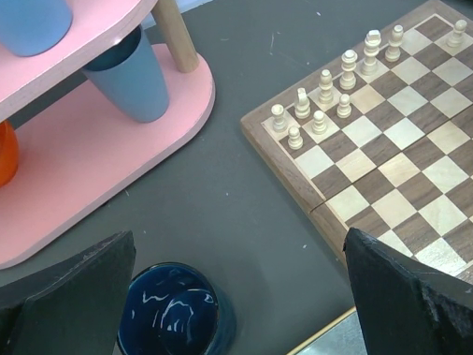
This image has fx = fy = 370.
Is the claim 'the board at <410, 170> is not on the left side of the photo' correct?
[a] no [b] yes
[b]
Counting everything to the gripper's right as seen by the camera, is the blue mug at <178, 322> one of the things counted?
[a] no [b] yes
[a]
